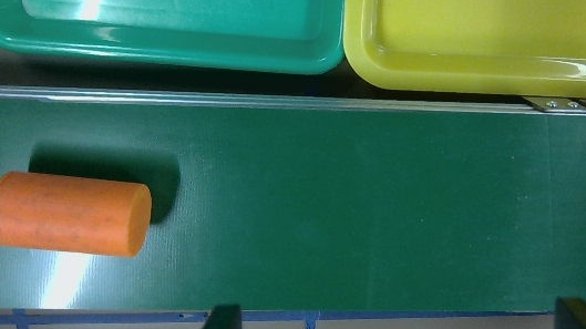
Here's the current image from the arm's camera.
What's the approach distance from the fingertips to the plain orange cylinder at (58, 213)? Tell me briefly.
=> 13.8 centimeters from the fingertips.
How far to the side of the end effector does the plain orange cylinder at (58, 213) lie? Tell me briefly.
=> Approximately 18.6 centimeters to the left.
